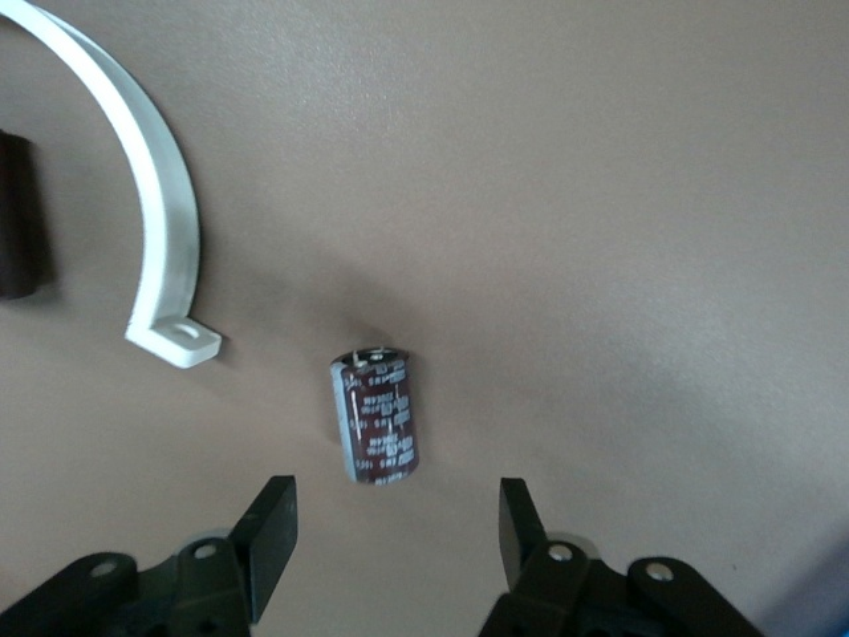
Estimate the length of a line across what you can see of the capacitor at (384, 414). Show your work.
Actual span ~ 2.8 cm
Edges: (338, 420), (412, 412)
Apparent span = sqrt((412 - 338)**2 + (420 - 412)**2) = 74 px
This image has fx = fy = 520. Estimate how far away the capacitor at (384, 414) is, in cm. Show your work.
Depth = focal length * actual span / apparent span = 520 * 2.8 / 74 = 19.7 cm
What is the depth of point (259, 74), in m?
0.18
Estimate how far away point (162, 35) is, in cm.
17.9
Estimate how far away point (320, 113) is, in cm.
18.6
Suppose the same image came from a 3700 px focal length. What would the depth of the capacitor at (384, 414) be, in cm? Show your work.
Depth = focal length * actual span / apparent span = 3700 * 2.8 / 74 = 140.0 cm
